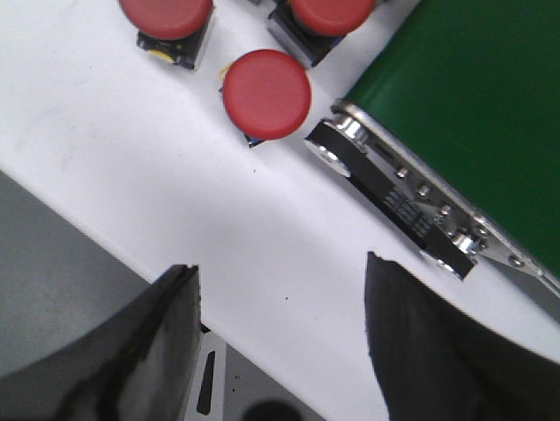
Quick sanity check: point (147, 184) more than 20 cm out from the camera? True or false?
True
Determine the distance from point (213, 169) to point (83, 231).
8.2 cm
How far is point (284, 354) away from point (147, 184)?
13.3 cm
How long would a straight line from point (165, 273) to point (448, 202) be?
14.6 cm
